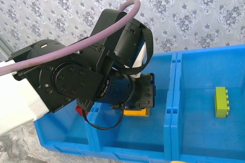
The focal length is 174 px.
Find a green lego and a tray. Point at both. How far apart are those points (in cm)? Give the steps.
Green lego: at (221, 101), depth: about 36.7 cm
Tray: at (174, 87), depth: about 32.7 cm
Gap across the image: about 11.5 cm
Depth gap = 36.7 - 32.7 = 4.0 cm
Total distance = sqrt(gap across the image^2 + depth gap^2) = sqrt(11.5^2 + 4.0^2) = 12.2 cm
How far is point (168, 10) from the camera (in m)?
0.475
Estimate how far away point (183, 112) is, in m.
0.415
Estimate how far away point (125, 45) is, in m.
0.216
